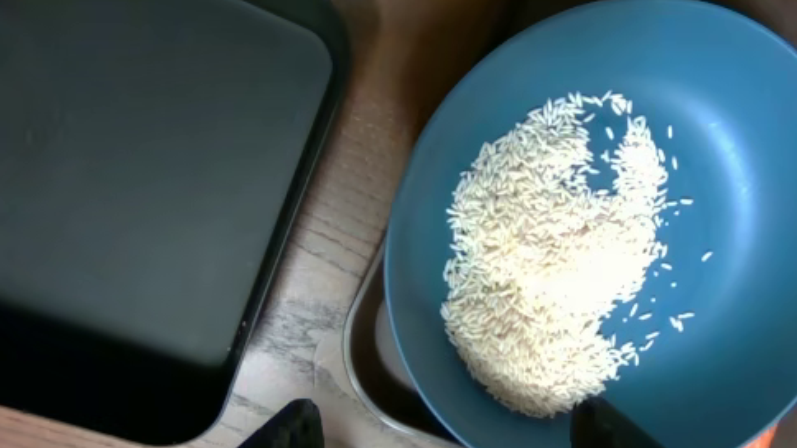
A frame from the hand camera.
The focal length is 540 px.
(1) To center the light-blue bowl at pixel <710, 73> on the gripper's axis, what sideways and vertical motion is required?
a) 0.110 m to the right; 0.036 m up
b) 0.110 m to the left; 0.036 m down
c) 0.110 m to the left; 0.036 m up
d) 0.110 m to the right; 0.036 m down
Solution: a)
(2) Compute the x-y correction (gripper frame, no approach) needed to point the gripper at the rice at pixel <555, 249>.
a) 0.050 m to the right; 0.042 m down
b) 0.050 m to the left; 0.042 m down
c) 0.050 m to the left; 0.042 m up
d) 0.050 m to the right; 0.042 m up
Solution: a)
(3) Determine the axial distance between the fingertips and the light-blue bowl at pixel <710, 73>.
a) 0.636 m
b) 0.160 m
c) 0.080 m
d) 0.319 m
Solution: b)
